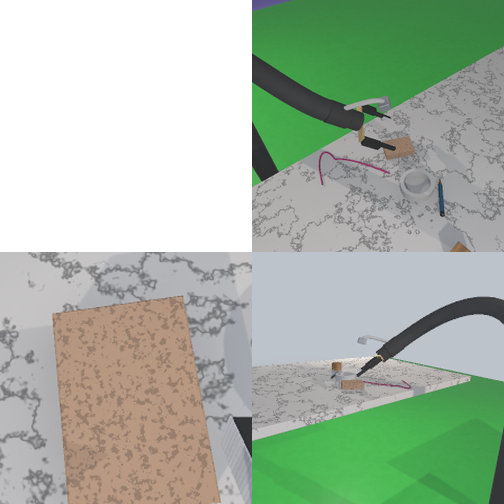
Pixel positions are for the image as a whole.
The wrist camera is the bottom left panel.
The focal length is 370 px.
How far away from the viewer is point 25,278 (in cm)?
20.8

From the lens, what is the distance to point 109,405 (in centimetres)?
16.4

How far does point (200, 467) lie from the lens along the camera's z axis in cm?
15.7

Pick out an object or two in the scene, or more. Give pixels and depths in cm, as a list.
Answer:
- box [132, 409]: 16.3 cm

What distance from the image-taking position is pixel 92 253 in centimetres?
21.3

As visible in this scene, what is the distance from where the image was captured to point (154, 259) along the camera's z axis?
0.212m

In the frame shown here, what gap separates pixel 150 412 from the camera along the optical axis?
163mm

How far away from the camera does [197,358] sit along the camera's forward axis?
0.197 m

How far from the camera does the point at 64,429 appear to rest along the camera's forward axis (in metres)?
0.161
